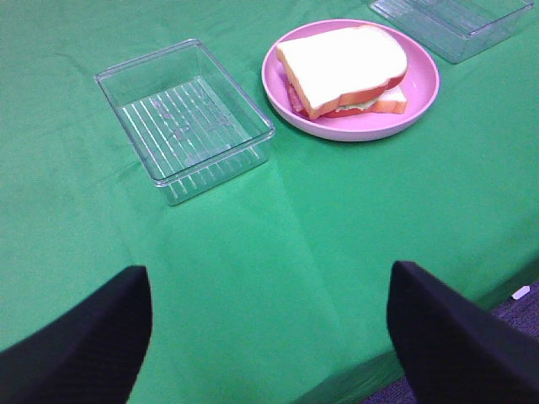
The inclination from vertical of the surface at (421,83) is 50 deg.
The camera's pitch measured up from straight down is 35 deg.
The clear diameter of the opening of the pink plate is 0.197 m.
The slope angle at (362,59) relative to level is 3 deg.
